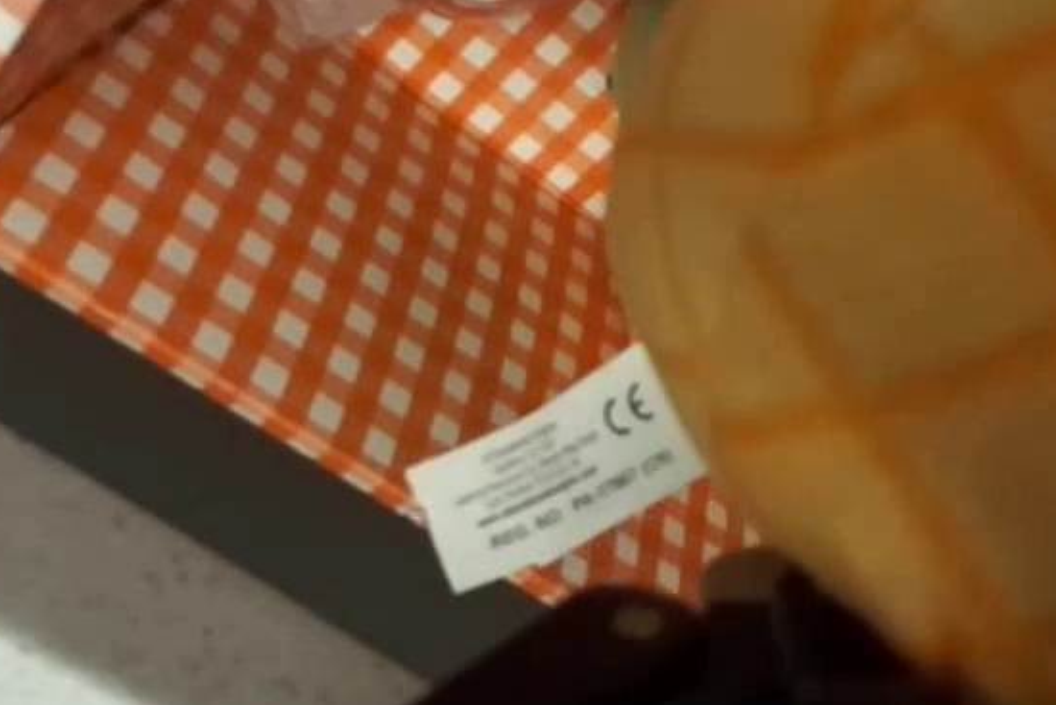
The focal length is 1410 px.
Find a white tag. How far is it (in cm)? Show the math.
Location: (536, 485)
Edges: (521, 419), (586, 539)
Size in pixels = √((586 - 521)² + (539 - 419)²) = 136 px
Real size ≈ 1.7 cm
Distance from the camera = focal length × real size / size in pixels = 1410 × 1.7 / 136 = 17.6 cm
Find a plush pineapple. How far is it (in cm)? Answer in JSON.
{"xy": [1014, 181], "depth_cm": 10.8}
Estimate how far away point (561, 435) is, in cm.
17.1
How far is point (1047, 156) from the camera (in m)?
0.11
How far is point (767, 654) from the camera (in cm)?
11.9
